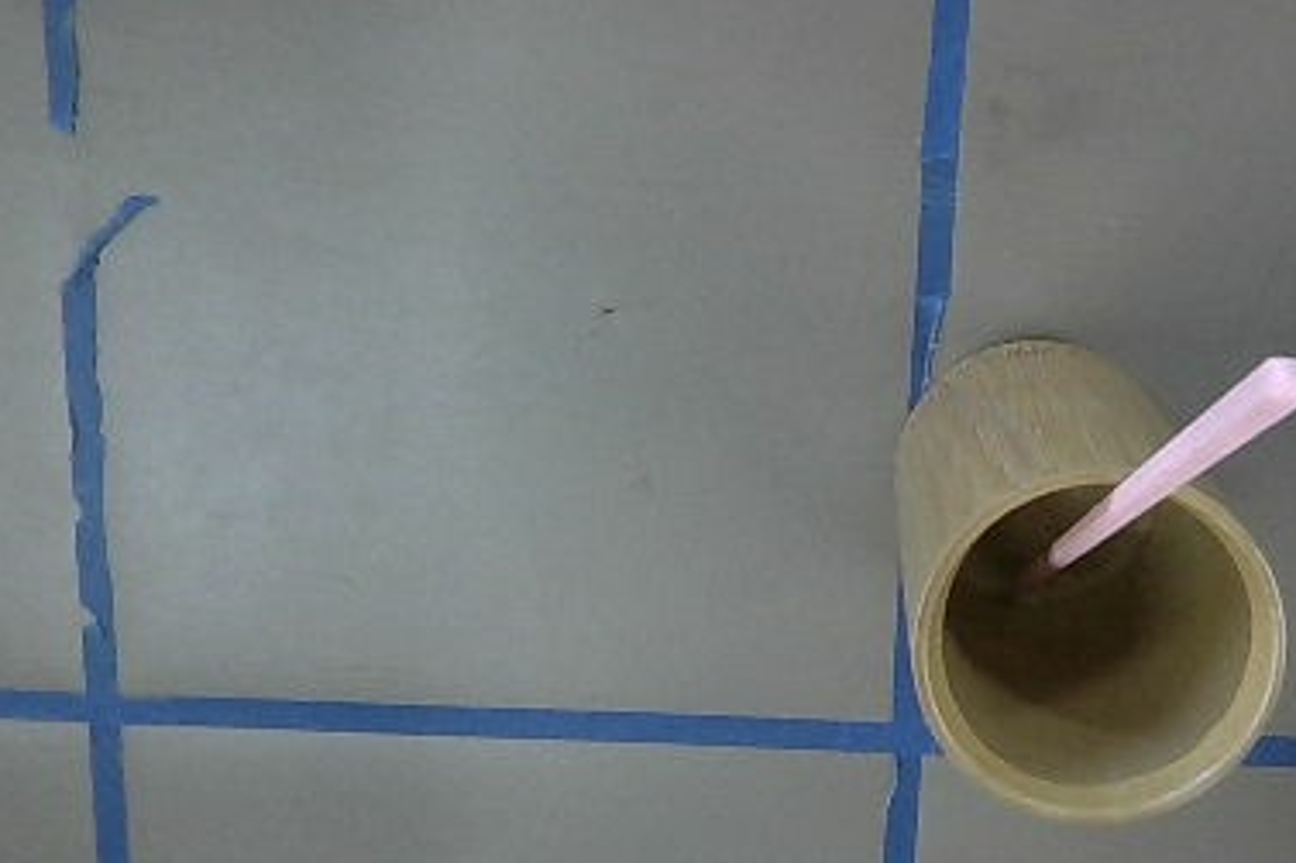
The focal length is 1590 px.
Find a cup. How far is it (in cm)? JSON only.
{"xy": [1098, 685], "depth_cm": 40.0}
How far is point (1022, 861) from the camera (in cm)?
49.2
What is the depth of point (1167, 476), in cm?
29.8
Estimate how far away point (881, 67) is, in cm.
43.9
